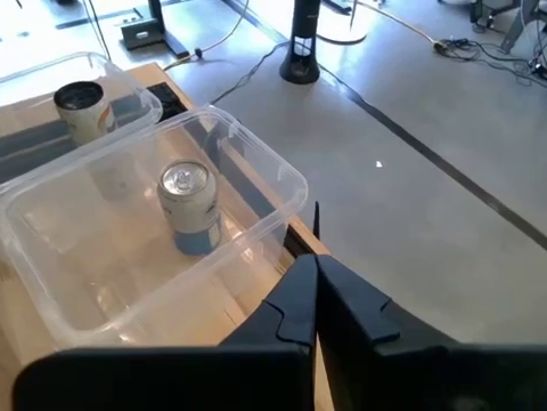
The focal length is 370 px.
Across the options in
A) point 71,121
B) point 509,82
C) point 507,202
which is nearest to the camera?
point 71,121

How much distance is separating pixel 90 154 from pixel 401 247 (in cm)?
135.1

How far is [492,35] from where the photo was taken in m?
2.690

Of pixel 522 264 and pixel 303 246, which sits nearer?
pixel 303 246

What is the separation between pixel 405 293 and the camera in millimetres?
1379

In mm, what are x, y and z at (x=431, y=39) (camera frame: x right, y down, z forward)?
(1136, -1192, 2621)

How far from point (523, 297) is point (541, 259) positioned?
22.9 centimetres

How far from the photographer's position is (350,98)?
7.027 ft

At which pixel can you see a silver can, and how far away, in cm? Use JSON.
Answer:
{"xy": [189, 206], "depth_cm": 40.9}

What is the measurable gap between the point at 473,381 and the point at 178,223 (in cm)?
41.8

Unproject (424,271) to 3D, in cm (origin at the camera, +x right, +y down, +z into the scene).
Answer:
(59.6, 25.9, 144.3)

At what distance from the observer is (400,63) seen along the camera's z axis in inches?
94.89

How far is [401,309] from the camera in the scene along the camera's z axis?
0.070 metres

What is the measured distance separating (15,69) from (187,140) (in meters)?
2.307

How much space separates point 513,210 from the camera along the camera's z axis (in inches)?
65.25

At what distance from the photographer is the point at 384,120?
2.027 meters

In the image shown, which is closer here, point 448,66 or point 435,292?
point 435,292

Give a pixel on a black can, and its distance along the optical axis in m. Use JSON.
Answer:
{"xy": [81, 109], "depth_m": 0.433}

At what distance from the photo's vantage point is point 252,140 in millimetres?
421
